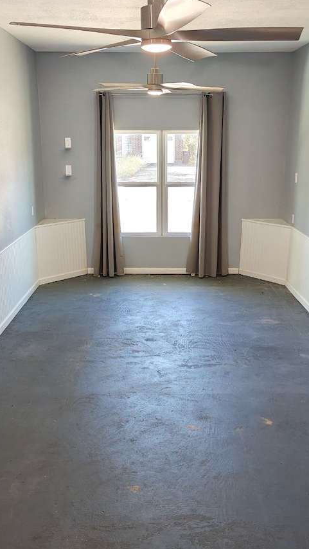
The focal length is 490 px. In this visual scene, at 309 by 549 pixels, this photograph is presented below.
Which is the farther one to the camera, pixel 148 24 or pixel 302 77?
pixel 302 77

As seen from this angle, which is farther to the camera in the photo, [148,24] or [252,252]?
[252,252]

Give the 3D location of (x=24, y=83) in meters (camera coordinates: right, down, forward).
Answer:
(-1.48, -2.17, 5.58)

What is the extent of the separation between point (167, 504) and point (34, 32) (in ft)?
14.8

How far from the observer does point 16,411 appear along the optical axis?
3.46 metres

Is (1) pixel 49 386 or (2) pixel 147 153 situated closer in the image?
(1) pixel 49 386

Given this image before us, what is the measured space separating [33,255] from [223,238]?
8.14ft

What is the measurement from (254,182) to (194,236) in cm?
107

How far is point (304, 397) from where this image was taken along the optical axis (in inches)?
142

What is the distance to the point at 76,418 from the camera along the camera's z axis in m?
3.37

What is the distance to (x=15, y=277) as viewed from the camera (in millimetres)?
5236

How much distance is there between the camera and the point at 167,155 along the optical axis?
649 centimetres

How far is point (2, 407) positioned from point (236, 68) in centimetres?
490

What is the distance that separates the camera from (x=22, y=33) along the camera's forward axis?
5.00 meters

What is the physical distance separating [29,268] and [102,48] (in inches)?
140

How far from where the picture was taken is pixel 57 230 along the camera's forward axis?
6388mm

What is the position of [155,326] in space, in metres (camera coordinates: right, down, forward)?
(0.01, 0.52, 4.92)

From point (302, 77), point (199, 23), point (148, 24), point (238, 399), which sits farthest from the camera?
point (302, 77)

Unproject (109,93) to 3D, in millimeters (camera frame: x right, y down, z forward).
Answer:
(-565, -2277, 6146)

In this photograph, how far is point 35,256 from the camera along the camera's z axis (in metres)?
6.11

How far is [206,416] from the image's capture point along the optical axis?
3.38m

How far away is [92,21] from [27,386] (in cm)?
323

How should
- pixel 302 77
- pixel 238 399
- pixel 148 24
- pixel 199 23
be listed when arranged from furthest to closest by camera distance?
pixel 302 77, pixel 199 23, pixel 238 399, pixel 148 24
